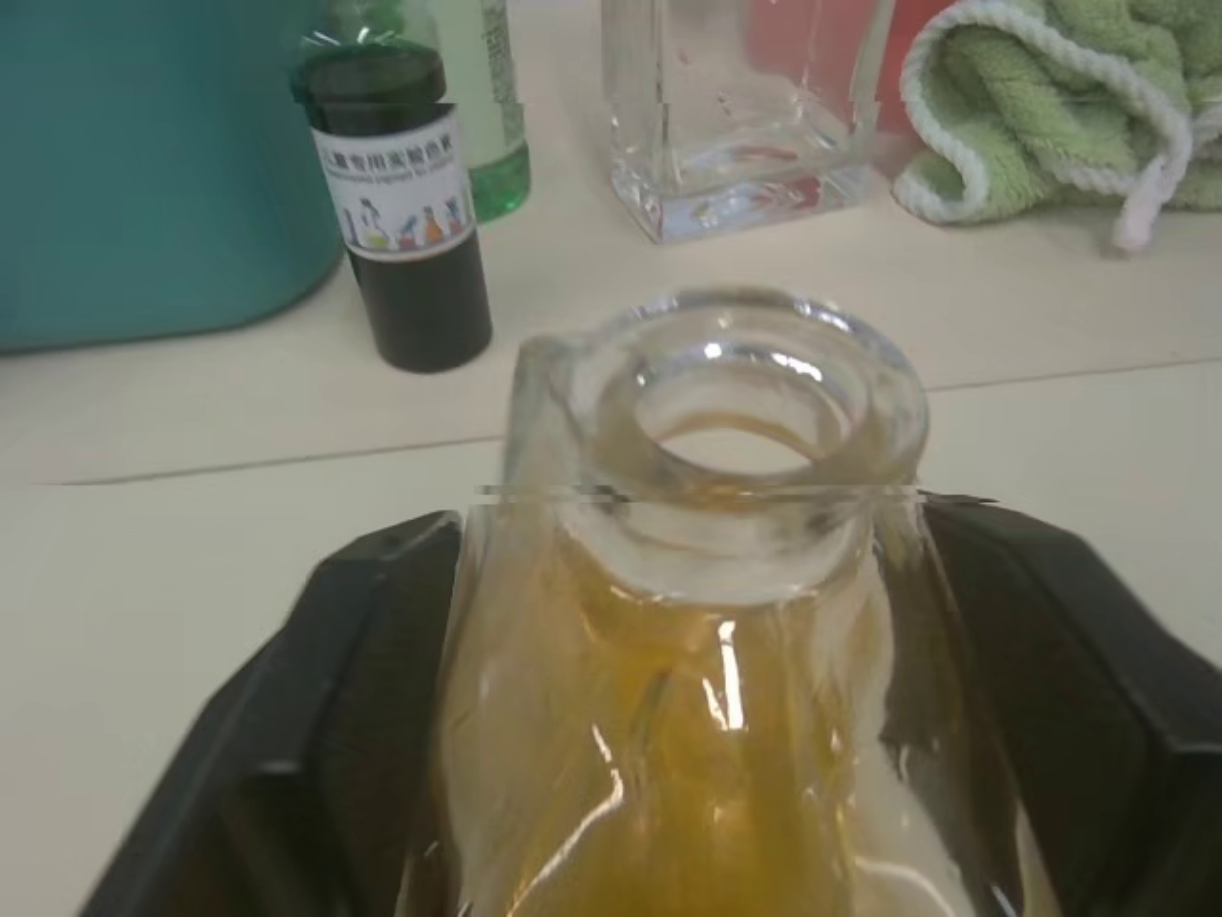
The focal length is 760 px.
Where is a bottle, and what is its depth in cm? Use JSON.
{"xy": [371, 75], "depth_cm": 17.9}
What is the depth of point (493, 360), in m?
0.24
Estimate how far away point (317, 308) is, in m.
0.26
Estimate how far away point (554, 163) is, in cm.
33.7
